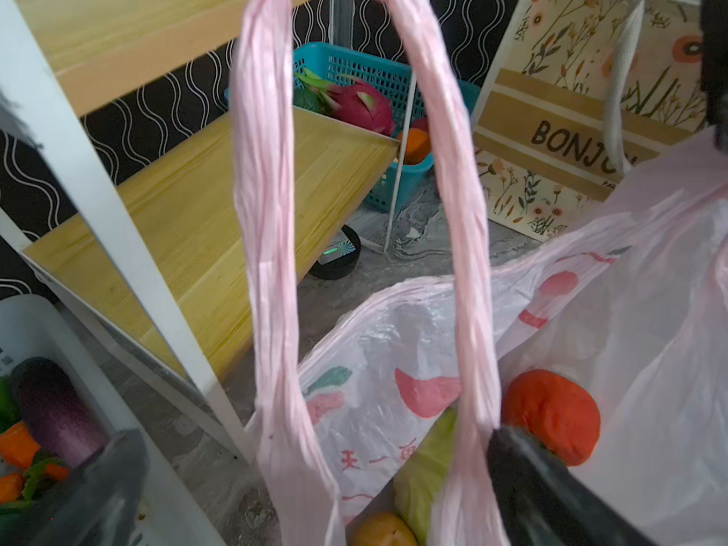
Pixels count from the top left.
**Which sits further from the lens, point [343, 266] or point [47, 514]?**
Point [343, 266] is further.

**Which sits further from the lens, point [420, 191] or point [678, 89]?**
Point [420, 191] is further.

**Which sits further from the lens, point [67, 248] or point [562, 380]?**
Point [562, 380] is further.

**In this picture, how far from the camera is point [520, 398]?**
Depth: 35 cm.

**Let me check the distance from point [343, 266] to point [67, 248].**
Around 29 cm.

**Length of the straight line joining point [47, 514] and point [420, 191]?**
roughly 57 cm

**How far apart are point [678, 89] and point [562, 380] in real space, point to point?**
Roughly 29 cm in a straight line.

